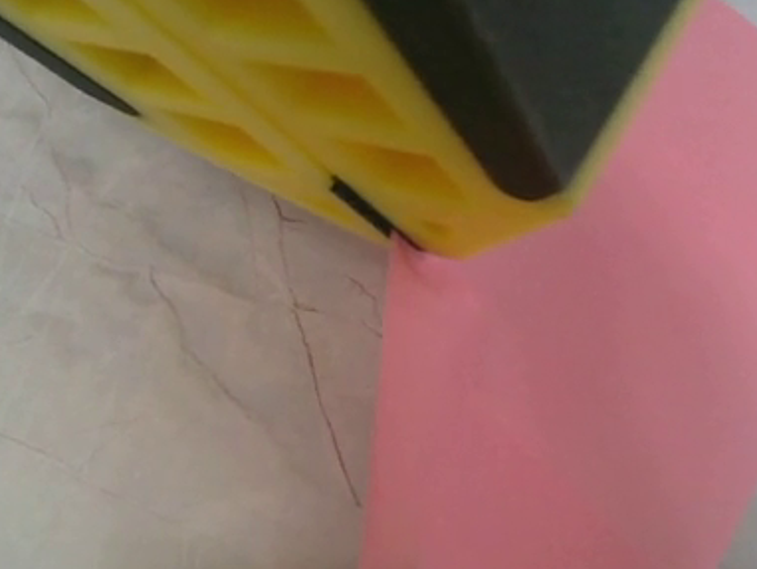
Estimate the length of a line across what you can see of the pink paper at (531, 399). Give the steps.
Physical size ≈ 6.7 cm
Opposite edges: (385, 328), (746, 504)
Apparent size = √((746 − 385)² + (504 − 328)²) = 402 px
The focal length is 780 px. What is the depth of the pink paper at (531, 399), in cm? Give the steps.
Depth = focal length × physical size / apparent size = 780 × 6.7 / 402 = 13.0 cm
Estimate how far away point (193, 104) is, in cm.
6.4
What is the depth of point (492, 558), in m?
0.113
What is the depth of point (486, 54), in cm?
3.6
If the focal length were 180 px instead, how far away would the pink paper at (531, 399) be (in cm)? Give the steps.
Depth = focal length × physical size / apparent size = 180 × 6.7 / 402 = 3.0 cm
